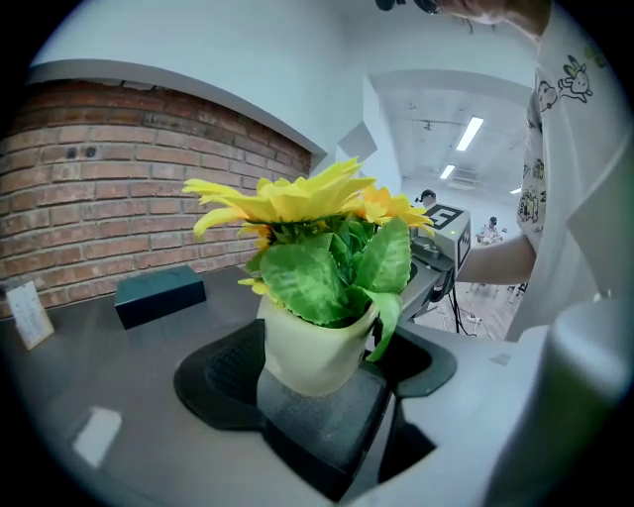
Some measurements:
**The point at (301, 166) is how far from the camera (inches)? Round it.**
Around 34in.

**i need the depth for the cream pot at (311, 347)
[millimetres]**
That's 65mm.

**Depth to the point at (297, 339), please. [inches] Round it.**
The depth is 3in.

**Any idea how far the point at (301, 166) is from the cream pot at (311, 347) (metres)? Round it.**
Best guess: 0.98m.

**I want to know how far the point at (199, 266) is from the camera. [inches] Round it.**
19in, roughly.

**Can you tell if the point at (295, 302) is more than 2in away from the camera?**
Yep.

